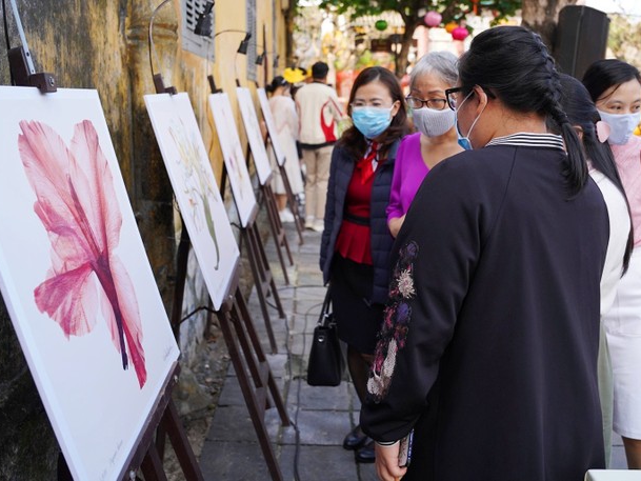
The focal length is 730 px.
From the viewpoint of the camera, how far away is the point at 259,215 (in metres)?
9.68

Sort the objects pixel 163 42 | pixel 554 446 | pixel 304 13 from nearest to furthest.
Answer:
pixel 554 446
pixel 163 42
pixel 304 13

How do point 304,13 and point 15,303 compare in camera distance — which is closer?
point 15,303

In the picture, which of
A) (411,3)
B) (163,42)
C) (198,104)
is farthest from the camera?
(411,3)

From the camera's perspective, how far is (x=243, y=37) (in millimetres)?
7752

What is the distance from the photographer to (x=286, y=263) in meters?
7.38

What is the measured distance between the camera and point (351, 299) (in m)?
3.13

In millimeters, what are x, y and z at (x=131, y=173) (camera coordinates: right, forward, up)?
(-892, 3407, 317)

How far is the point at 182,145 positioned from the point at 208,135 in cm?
234

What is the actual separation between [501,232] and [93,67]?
1.98 meters

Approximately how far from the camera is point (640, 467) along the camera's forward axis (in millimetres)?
2600

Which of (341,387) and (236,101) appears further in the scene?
(236,101)

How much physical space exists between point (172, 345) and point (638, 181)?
5.66ft

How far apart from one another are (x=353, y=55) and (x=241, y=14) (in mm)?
23264

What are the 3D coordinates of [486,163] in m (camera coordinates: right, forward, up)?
(0.35, 1.53, 0.16)

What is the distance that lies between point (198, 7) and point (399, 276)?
11.9 ft

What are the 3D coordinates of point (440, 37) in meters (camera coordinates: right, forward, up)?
(6.33, 38.63, 10.73)

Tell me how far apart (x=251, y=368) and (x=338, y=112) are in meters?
5.79

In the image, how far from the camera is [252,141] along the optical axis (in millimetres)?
5817

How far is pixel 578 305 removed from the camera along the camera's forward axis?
1.62 m

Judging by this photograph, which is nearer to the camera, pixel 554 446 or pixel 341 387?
pixel 554 446

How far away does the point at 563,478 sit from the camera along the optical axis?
167cm

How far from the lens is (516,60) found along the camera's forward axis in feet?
5.17
